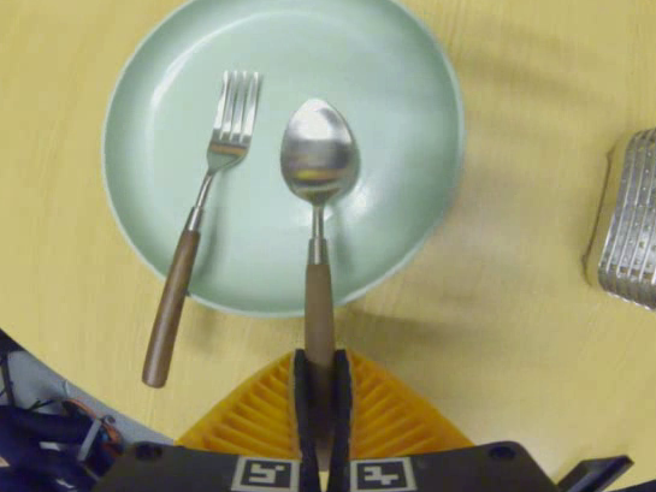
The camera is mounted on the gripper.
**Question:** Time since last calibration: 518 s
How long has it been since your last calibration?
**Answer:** It has been 518 seconds since my last calibration.

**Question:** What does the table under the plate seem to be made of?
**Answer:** The table seems to be made of light-coloured wood.

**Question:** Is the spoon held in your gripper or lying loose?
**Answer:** The spoon is held between the fingers of my gripper.

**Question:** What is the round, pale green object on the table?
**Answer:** A plate.

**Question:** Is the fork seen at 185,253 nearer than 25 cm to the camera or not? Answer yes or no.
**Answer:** Yes.

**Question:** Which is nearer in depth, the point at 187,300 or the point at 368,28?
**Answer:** The point at 368,28.

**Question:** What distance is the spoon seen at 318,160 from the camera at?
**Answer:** 18.7 cm.

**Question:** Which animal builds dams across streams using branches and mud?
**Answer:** Beavers build dams across streams using branches and mud.

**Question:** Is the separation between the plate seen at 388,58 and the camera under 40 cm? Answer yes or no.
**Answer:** Yes.

